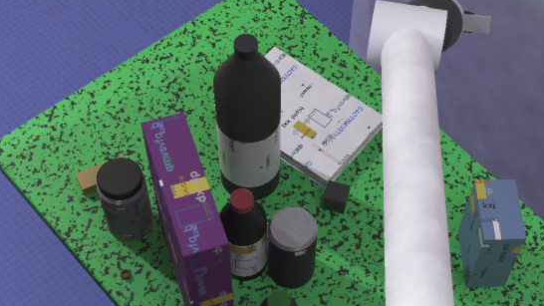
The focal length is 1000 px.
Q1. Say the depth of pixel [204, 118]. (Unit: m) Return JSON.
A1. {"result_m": 1.55}

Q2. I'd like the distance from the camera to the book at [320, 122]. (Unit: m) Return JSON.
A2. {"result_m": 1.52}

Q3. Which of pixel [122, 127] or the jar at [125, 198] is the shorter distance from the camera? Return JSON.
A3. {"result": "jar at [125, 198]"}

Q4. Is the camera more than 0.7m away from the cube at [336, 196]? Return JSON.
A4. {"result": true}

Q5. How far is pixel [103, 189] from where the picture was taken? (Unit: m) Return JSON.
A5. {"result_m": 1.33}

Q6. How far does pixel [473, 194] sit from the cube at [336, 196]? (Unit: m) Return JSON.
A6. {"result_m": 0.21}

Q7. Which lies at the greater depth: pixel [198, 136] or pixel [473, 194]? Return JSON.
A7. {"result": "pixel [198, 136]"}

